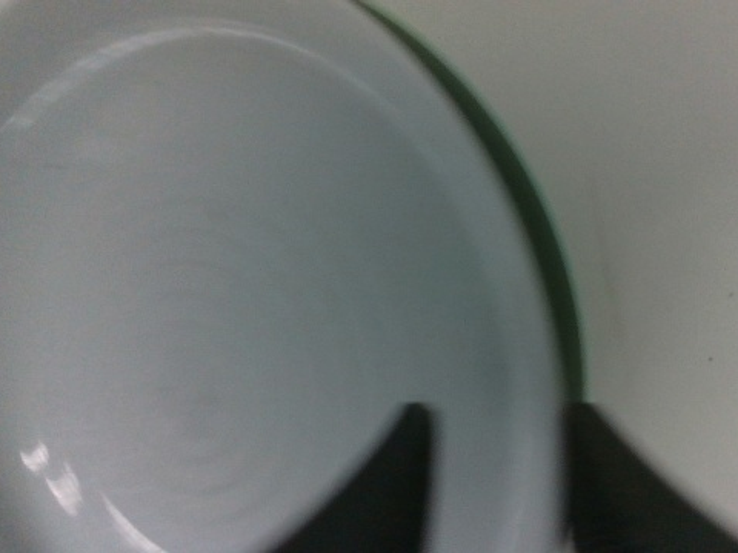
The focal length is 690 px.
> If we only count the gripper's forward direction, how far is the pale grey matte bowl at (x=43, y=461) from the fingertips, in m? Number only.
0.060
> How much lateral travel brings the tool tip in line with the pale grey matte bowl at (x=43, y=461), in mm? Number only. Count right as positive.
-119
